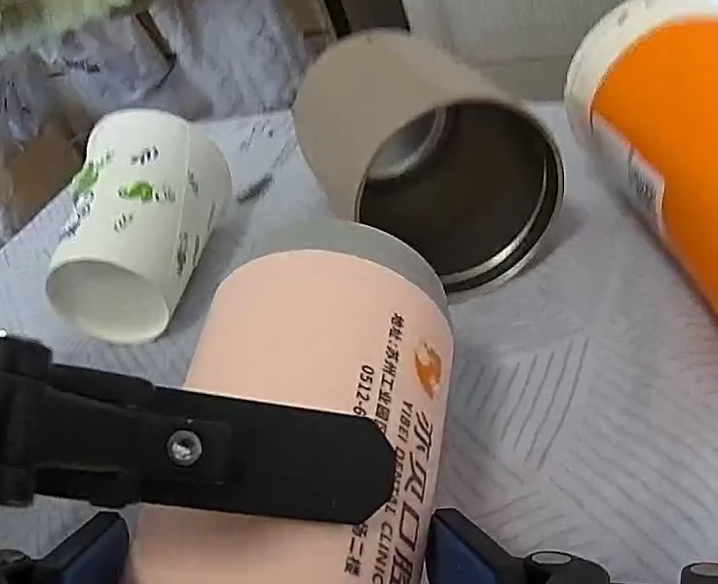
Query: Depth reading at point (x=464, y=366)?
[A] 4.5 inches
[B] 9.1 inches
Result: B
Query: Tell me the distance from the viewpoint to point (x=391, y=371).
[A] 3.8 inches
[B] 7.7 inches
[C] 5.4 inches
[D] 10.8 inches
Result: C
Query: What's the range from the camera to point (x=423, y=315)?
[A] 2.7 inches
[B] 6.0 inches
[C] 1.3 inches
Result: B
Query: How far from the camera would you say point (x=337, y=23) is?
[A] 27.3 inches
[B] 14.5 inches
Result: A
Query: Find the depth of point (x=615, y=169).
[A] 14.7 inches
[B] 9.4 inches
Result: B
